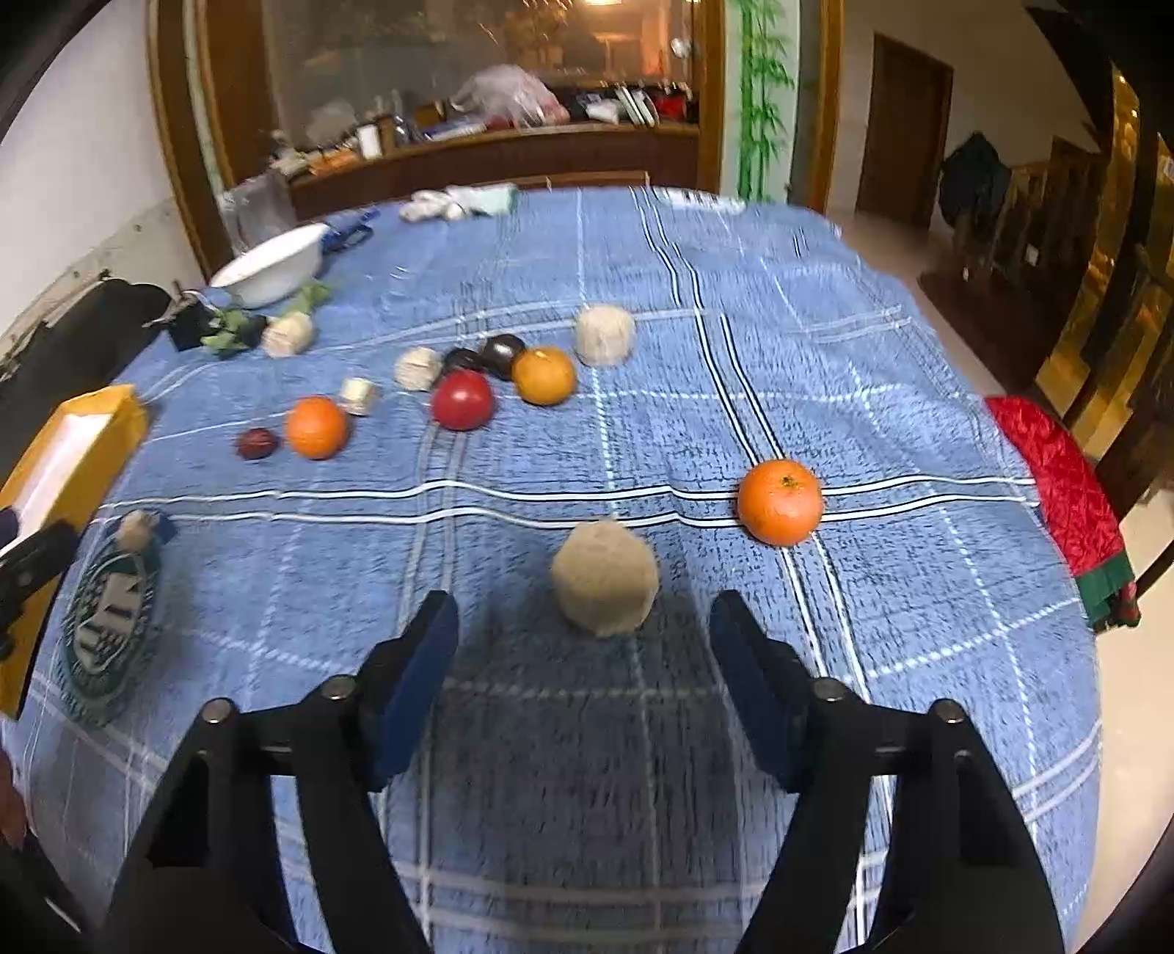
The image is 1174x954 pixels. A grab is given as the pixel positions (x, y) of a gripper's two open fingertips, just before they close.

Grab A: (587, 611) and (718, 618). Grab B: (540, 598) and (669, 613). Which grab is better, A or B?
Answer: B

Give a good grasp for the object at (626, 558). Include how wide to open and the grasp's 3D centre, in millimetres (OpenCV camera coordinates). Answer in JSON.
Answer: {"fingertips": [[528, 591], [682, 588]], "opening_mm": 54, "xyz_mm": [8, 37, 154]}

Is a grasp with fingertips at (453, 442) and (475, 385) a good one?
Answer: Yes

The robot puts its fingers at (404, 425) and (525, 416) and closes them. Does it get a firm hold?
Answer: Yes

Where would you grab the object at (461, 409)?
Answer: [[426, 411], [506, 412]]

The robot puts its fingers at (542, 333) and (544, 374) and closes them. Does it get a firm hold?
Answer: No

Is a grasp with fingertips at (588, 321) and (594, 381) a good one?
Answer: Yes

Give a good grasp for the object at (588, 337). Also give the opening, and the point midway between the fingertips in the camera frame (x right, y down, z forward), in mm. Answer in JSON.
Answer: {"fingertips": [[542, 349], [666, 347]], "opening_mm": 72, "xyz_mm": [13, -80, 254]}

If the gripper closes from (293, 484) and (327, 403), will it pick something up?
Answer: Yes

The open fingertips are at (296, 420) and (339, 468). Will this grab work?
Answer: Yes

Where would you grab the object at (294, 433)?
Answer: [[273, 445], [380, 424]]

